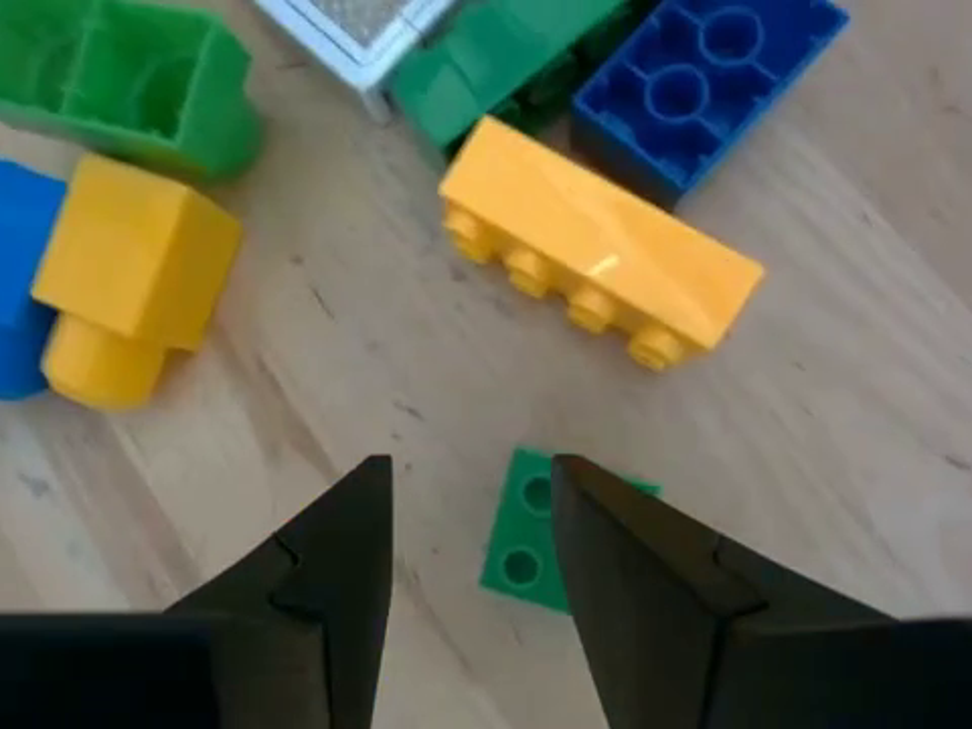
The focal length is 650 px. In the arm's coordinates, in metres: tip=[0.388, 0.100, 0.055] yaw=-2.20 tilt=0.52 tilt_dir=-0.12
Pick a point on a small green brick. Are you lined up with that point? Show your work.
Small green brick: pixel (533, 533)
Going straight down, the gripper lands at: (501, 466)
Offset right in the image ≈ 0.007 m
Offset up in the image ≈ -0.013 m
Image right, in the arm's axes = (cos(yaw), sin(yaw)) = (cos(-2.20), sin(-2.20)) = (-0.589, -0.808)
Image up, in the arm's axes = (-sin(yaw), cos(yaw)) = (0.808, -0.589)
Move = offset right × image right + offset up × image up = 0.007 × (-0.589, -0.808) + (-0.013) × (0.808, -0.589) = (-0.015, 0.002) m
Target = tip + move = (0.388, 0.100) + (-0.015, 0.002) = (0.373, 0.102) m
Distance to move = √((-0.015)² + 0.002²) = 0.015 m
Lined up (within 0.02 m)? 0.015 < 0.02, so yes
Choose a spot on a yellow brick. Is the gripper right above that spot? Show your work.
Yellow brick: pixel (598, 233)
Going straight down, the gripper lands at: (501, 466)
Offset right in the image ≈ 0.021 m
Offset up in the image ≈ 0.048 m
Image right, in the arm's axes = (cos(yaw), sin(yaw)) = (cos(-2.20), sin(-2.20)) = (-0.589, -0.808)
Image up, in the arm's axes = (-sin(yaw), cos(yaw)) = (0.808, -0.589)
Move = offset right × image right + offset up × image up = 0.021 × (-0.589, -0.808) + 0.048 × (0.808, -0.589) = (0.026, -0.045) m
Target = tip + move = (0.388, 0.100) + (0.026, -0.045) = (0.414, 0.055) m
Distance to move = √(0.026² + (-0.045)²) = 0.052 m
Lined up (within 0.02 m)? 0.052 ≥ 0.02, so no
